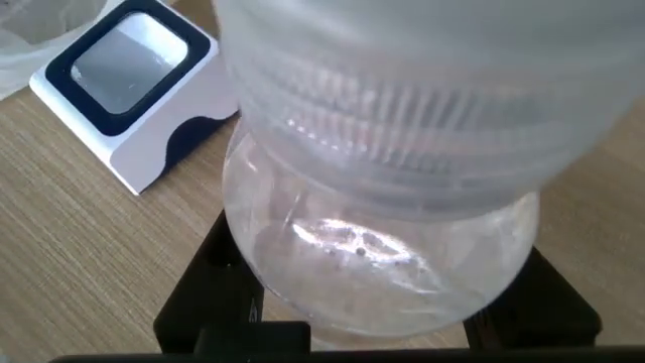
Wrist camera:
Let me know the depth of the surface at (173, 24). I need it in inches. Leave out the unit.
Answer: 9.1
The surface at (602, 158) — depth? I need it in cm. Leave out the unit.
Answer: 25.6
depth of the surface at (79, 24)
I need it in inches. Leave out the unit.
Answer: 12.6
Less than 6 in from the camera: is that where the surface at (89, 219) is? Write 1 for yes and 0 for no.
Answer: 0
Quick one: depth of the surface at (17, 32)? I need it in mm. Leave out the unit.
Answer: 308
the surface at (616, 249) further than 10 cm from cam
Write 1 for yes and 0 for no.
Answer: 1
